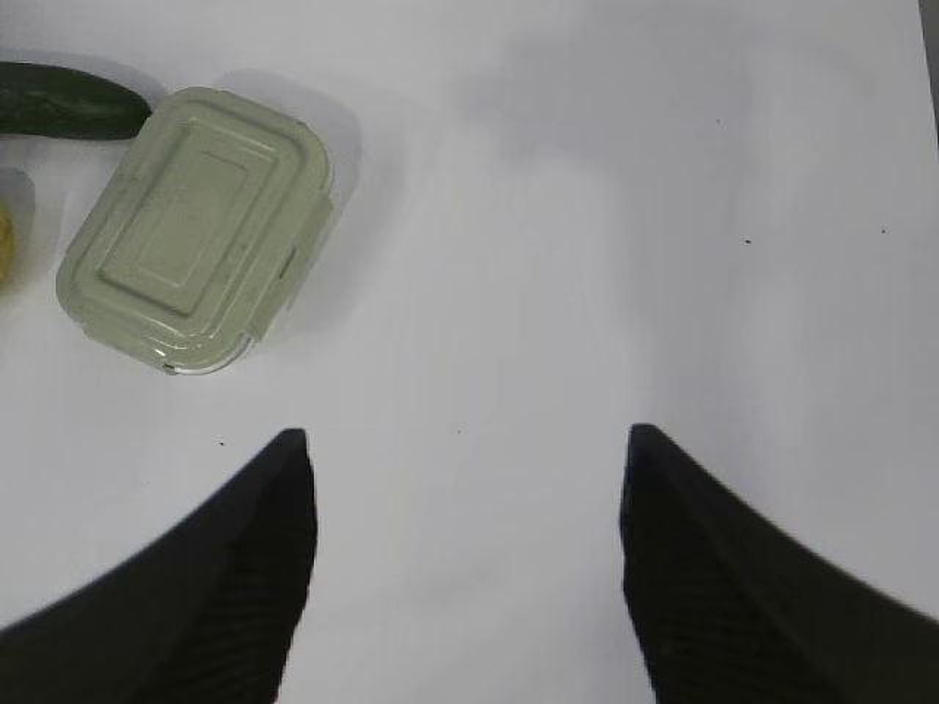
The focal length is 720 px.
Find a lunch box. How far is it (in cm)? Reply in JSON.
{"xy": [198, 226], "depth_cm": 36.4}
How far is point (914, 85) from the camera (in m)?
0.441
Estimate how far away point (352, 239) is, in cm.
42.3
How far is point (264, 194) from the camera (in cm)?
36.7
